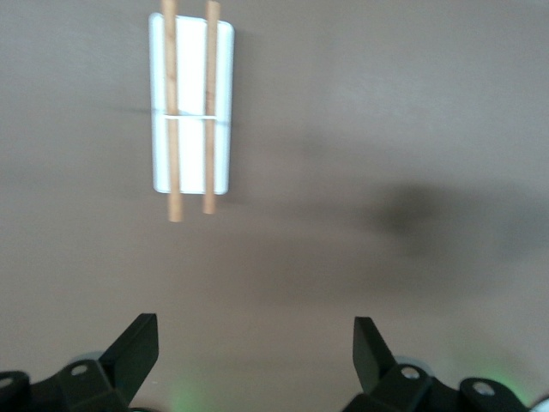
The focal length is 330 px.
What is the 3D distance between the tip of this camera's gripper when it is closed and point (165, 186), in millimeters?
384

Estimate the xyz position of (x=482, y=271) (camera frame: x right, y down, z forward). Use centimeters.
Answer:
(42.4, 12.8, 68.1)

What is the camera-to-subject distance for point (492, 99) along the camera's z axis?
0.562 metres

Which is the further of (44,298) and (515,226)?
(515,226)

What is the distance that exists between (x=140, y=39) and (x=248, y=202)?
27.4 centimetres

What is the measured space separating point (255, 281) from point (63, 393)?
496 mm

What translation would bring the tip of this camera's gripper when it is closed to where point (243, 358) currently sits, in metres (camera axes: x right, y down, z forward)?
(-0.055, 0.223, 0.471)

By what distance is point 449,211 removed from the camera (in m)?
0.618

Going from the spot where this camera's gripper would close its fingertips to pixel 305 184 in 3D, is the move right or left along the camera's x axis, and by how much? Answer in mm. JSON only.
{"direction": "right", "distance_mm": 57}

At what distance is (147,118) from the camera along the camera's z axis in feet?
1.542

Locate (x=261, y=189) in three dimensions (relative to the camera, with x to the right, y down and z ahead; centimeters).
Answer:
(-2.6, -3.3, 53.6)

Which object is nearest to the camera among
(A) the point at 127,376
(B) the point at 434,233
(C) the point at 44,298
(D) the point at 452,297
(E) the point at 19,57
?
(A) the point at 127,376

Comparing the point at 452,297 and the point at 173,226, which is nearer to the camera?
the point at 173,226

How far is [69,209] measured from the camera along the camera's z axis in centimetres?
49.0

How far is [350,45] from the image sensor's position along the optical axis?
0.491m

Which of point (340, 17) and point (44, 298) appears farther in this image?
point (44, 298)

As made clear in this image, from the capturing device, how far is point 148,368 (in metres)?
0.141

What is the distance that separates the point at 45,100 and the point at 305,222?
0.417 m

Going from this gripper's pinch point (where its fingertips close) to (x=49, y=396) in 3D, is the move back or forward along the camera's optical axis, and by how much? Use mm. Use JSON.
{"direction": "back", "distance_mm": 64}

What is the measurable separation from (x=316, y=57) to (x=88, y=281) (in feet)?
1.630

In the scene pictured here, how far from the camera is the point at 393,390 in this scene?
9.9cm

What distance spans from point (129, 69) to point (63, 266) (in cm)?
31.6

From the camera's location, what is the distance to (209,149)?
1.304 feet

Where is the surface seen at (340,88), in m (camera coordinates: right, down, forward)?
(0.098, -0.185, 0.509)

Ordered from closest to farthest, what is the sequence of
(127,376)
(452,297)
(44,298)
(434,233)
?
(127,376) → (44,298) → (434,233) → (452,297)

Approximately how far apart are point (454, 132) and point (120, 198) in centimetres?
55.7

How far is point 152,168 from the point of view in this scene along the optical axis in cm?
49.3
